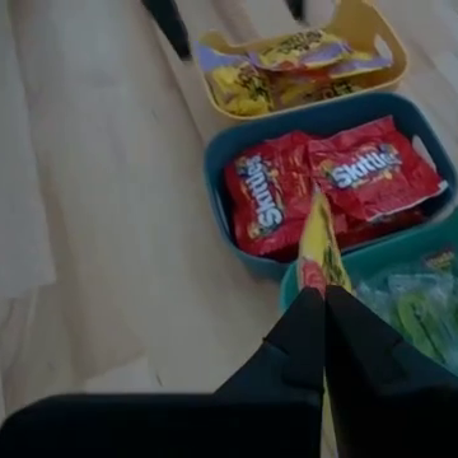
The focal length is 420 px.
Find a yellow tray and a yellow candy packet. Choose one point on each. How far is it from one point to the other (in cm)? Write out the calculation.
Yellow tray: pixel (359, 24), depth ≈ 34.8 cm
Yellow candy packet: pixel (239, 84), depth ≈ 31.1 cm
Offset in the image plane ≈ 11.7 cm
Depth offset = 34.8 - 31.1 = 3.7 cm
Straight-line distance = √(offset in the image plane² + depth offset²) = √(11.7² + 3.7²) = 12.3 cm
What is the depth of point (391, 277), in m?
0.257
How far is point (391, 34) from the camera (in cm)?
32.7
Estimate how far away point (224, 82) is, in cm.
31.3
